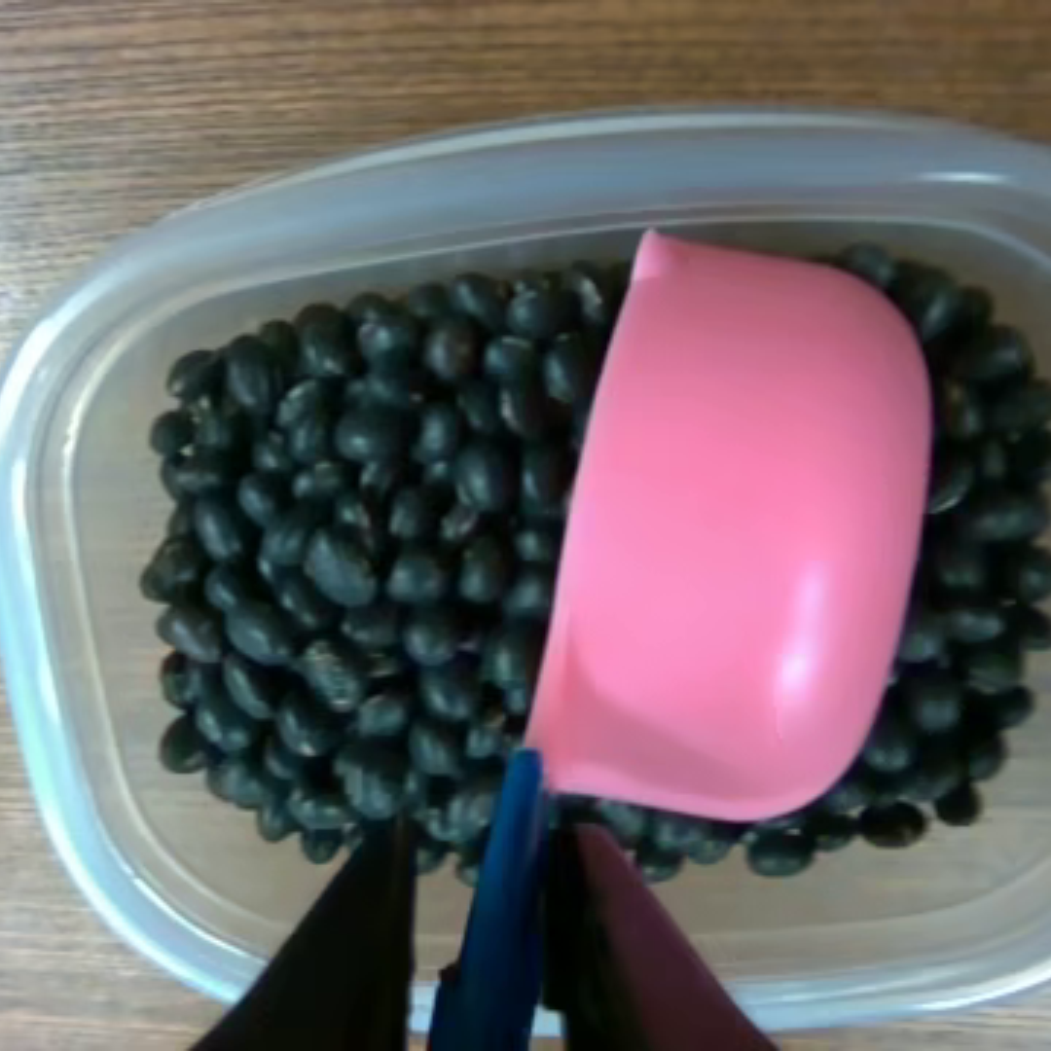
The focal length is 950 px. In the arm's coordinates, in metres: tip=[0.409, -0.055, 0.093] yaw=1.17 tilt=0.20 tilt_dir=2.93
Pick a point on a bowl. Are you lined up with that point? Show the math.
Bowl: pixel (480, 220)
Going straight down, the gripper lands at: (505, 692)
Offset right in the image ≈ -0.003 m
Offset up in the image ≈ 0.065 m
Image right, in the arm's axes = (cos(yaw), sin(yaw)) = (cos(1.17), sin(1.17)) = (0.390, 0.921)
Image up, in the arm's axes = (-sin(yaw), cos(yaw)) = (-0.921, 0.390)
Move = offset right × image right + offset up × image up = -0.003 × (0.390, 0.921) + 0.065 × (-0.921, 0.390) = (-0.061, 0.023) m
Goal = tip + move = (0.409, -0.055) + (-0.061, 0.023) = (0.348, -0.032) m
Distance to move = √((-0.061)² + 0.023²) = 0.065 m
Lined up (within 0.02 m)? 0.065 ≥ 0.02, so no
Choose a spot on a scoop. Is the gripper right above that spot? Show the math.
Scoop: pixel (745, 521)
Going straight down, the gripper lands at: (505, 692)
Offset right in the image ≈ 0.026 m
Offset up in the image ≈ 0.034 m
Image right, in the arm's axes = (cos(yaw), sin(yaw)) = (cos(1.17), sin(1.17)) = (0.390, 0.921)
Image up, in the arm's axes = (-sin(yaw), cos(yaw)) = (-0.921, 0.390)
Move = offset right × image right + offset up × image up = 0.026 × (0.390, 0.921) + 0.034 × (-0.921, 0.390) = (-0.021, 0.037) m
Goal = tip + move = (0.409, -0.055) + (-0.021, 0.037) = (0.388, -0.018) m
Distance to move = √((-0.021)² + 0.037²) = 0.043 m
Lined up (within 0.02 m)? 0.043 ≥ 0.02, so no
